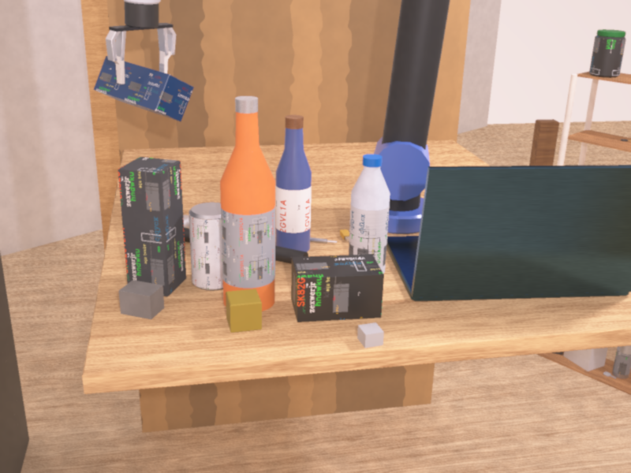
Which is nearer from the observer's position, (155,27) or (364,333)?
(364,333)

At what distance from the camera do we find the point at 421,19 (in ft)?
3.971

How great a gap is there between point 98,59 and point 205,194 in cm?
141.9

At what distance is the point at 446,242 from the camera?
3.376 feet

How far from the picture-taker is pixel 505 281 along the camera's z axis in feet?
3.530

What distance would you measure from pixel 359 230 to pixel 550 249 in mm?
286

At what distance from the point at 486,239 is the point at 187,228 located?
1.718 ft

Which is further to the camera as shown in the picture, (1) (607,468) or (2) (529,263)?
(1) (607,468)

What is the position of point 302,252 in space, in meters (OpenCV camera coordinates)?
(-0.021, 0.026, 1.178)

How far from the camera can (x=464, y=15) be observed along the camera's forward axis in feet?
6.103

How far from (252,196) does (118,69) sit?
48.9 cm

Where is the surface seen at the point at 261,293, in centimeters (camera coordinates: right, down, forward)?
(-7.7, 8.1, 103.0)

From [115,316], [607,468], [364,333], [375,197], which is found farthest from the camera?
[607,468]

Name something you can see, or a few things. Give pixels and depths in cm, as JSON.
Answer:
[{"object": "block", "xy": [370, 335], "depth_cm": 94.9}, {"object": "bottle", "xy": [293, 190], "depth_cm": 119.0}, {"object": "box", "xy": [145, 89], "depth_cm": 130.1}]

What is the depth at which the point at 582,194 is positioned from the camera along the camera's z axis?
3.310ft

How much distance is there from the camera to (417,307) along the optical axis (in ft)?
3.494

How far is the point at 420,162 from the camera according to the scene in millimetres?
1284

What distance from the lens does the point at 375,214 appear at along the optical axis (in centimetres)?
111.4
